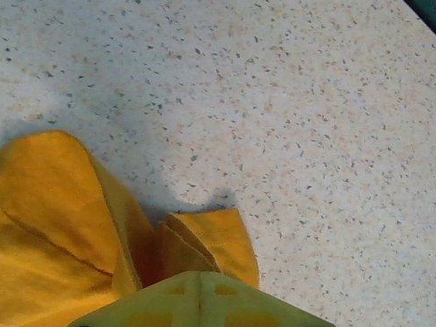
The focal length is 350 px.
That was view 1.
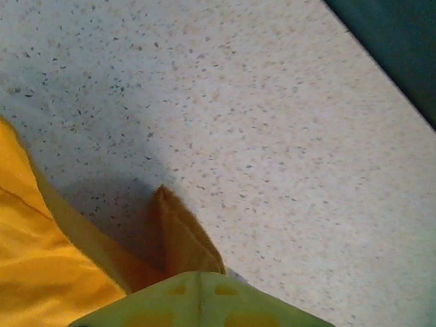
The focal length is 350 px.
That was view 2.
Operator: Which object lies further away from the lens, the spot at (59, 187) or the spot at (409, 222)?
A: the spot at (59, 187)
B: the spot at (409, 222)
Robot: B
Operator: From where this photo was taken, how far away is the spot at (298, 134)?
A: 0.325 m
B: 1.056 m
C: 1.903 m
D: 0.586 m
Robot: A
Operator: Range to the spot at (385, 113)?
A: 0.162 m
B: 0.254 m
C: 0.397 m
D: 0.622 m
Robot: C
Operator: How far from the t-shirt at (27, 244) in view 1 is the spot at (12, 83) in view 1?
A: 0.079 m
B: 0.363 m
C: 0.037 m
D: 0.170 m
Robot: A
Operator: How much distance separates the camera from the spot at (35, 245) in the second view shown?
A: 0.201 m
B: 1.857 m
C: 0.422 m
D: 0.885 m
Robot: A
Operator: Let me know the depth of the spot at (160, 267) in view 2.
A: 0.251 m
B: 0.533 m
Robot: A
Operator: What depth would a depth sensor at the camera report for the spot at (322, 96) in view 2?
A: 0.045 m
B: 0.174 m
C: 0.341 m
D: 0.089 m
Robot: C
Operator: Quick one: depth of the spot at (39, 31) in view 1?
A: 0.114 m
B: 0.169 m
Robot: B
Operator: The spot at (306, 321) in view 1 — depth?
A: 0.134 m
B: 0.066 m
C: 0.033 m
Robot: B
